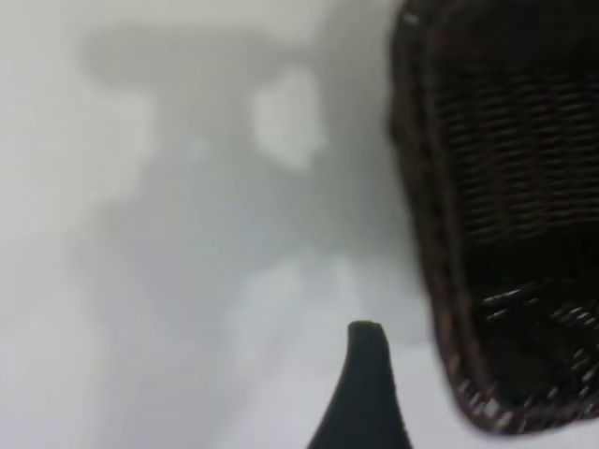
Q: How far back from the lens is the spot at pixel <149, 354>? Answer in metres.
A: ~0.324 m
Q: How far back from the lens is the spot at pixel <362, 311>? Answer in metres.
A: ~0.339 m
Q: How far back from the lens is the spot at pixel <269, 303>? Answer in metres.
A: ~0.329 m
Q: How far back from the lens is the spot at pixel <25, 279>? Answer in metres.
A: ~0.303 m
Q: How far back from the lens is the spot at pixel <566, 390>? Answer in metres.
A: ~0.282 m
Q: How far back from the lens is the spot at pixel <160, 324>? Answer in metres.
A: ~0.321 m
